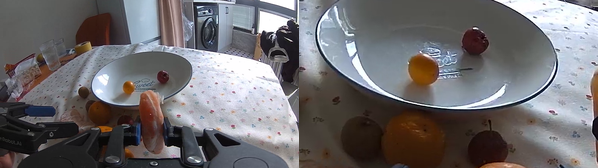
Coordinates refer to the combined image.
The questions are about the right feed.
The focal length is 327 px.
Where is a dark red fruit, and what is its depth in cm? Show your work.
Pixel: (488, 148)
Opposite edges: (469, 160), (503, 139)
Apparent size = √((503 − 469)² + (160 − 139)²) = 40 px
True size ≈ 2.7 cm
Depth = focal length × true size / apparent size = 327 × 2.7 / 40 = 22.1 cm
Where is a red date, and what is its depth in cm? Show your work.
Pixel: (475, 40)
Opposite edges: (464, 32), (484, 51)
Apparent size = √((484 − 464)² + (51 − 32)²) = 28 px
True size ≈ 2.5 cm
Depth = focal length × true size / apparent size = 327 × 2.5 / 28 = 29.2 cm
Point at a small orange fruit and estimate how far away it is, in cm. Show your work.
Pixel: (423, 70)
Opposite edges: (416, 54), (431, 84)
Apparent size = √((431 − 416)² + (84 − 54)²) = 34 px
True size ≈ 2.6 cm
Depth = focal length × true size / apparent size = 327 × 2.6 / 34 = 25.0 cm
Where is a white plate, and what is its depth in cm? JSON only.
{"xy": [523, 39], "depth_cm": 31.4}
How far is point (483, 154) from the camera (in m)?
0.206
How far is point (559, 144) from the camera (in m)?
0.246
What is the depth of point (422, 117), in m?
0.189
